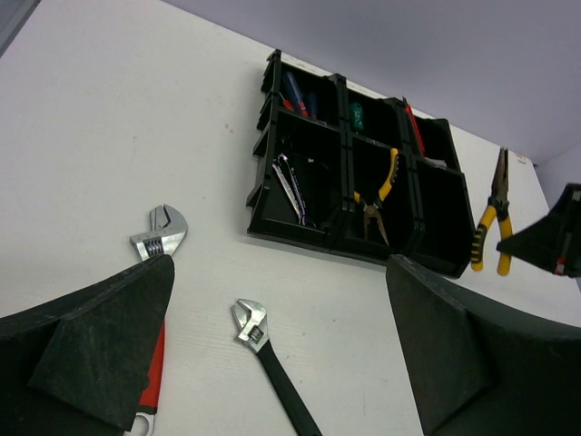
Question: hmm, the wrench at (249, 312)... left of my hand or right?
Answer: left

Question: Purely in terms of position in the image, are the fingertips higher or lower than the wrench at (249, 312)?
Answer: higher

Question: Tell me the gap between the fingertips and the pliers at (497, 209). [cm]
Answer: 39.2

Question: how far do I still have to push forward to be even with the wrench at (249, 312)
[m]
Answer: 0.106

